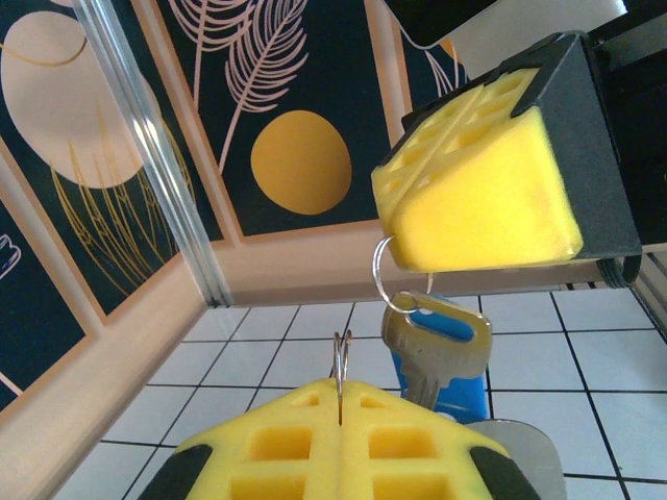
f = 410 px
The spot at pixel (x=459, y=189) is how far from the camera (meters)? Looks like 0.087 meters.
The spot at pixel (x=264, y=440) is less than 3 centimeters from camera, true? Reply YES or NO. NO
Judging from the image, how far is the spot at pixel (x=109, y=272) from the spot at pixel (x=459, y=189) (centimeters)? It's about 66.4 centimeters.
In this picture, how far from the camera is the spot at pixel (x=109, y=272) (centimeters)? The camera is 63.6 centimeters from the spot at pixel (x=109, y=272).
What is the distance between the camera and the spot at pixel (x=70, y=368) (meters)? Depth: 0.556 meters.
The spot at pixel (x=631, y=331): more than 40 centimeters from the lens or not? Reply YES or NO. YES
